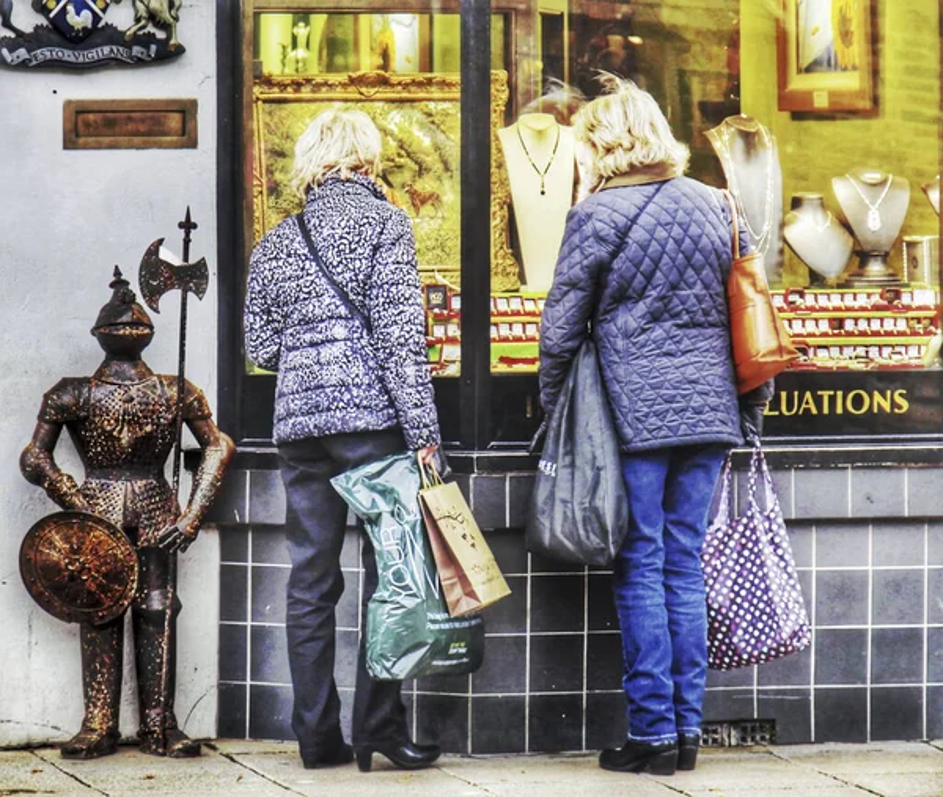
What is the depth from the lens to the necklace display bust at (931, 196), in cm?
1382.8
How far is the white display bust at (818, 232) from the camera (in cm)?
1378.9
